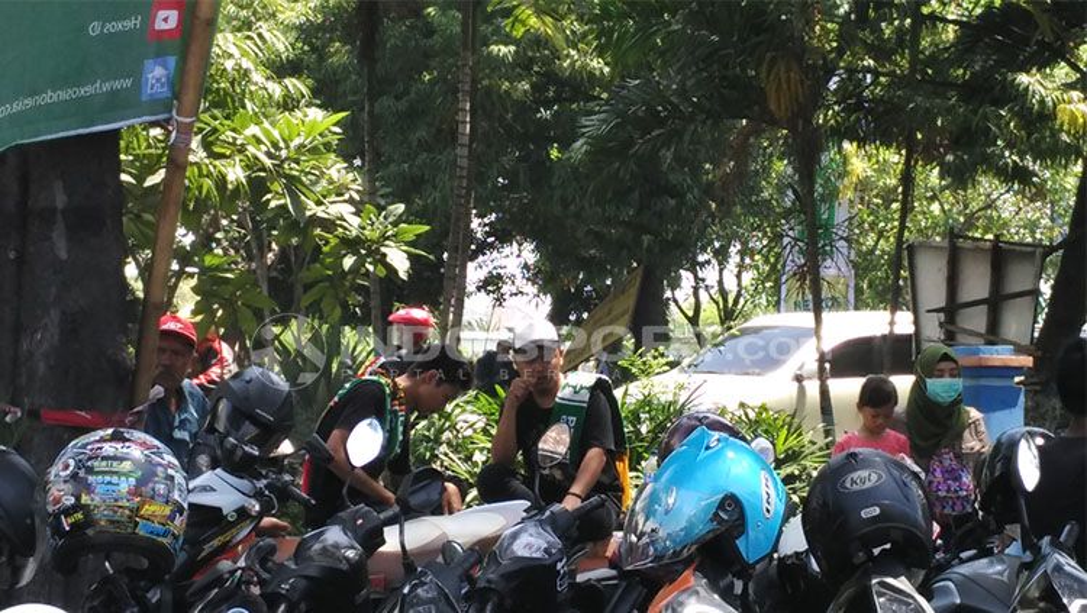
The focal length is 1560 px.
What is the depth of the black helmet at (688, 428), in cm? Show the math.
Endpoints: (656, 459), (745, 436)
Real span ≈ 33.8 cm
Span in the image = √((745 − 656)² + (459 − 436)²) = 92 px
Depth = focal length × real span / span in the image = 1560 × 33.8 / 92 = 573.1 cm
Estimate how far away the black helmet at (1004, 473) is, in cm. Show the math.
Endpoints: (1035, 426), (994, 525)
Real span ≈ 30.2 cm
Span in the image = √((1035 − 994)² + (525 − 426)²) = 107 px
Depth = focal length × real span / span in the image = 1560 × 30.2 / 107 = 440.3 cm
